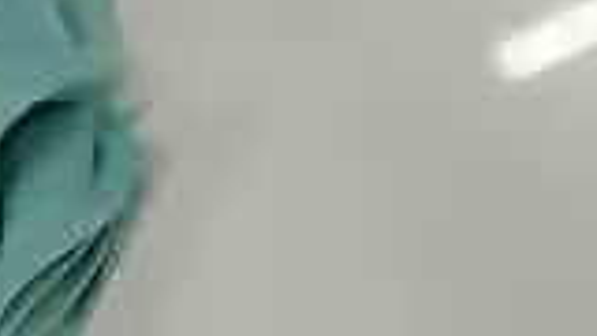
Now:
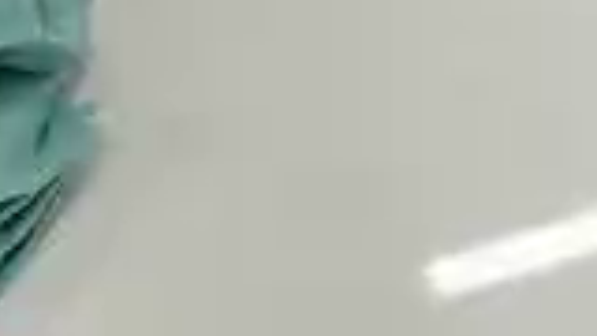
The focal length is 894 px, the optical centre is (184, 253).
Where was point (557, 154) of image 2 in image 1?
out of view
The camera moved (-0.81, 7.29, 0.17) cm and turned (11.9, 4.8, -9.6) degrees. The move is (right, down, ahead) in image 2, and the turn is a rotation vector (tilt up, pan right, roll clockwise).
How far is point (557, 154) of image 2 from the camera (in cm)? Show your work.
In image 1: out of view, so can't triangulate
Depth ≈ 32.5 cm
